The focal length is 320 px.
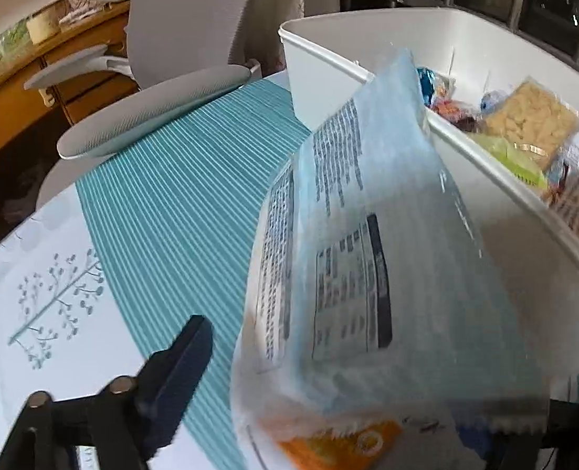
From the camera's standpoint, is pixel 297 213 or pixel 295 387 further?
pixel 297 213

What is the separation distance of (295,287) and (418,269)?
0.178ft

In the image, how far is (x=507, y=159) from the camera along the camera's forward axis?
0.495 ft

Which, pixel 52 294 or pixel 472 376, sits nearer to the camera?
pixel 472 376

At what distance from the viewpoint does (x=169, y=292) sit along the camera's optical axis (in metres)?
0.187

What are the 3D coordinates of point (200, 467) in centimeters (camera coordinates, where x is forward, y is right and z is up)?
(12.6, -4.6, -11.4)

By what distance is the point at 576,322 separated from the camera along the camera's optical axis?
9.2 cm

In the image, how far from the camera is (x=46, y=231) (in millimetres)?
228

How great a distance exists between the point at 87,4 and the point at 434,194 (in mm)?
1257

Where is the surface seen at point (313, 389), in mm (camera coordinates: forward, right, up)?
(91, 7, -47)

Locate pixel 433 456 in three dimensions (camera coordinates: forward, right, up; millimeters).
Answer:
(119, 68, -109)

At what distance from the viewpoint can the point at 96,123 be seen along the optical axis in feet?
0.845

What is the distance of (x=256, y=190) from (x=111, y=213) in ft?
0.397

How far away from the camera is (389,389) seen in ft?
0.238

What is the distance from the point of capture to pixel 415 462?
11.9 centimetres

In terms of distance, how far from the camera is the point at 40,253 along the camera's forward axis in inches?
8.41

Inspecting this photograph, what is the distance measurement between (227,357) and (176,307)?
0.045m

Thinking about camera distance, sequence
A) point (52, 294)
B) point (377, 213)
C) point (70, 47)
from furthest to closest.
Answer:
point (70, 47) → point (52, 294) → point (377, 213)

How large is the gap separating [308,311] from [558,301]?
10.8 cm

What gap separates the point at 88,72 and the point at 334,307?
88.5cm

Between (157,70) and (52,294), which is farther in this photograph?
(157,70)

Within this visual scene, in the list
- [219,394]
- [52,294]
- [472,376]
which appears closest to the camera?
[472,376]

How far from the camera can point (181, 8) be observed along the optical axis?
1.462ft
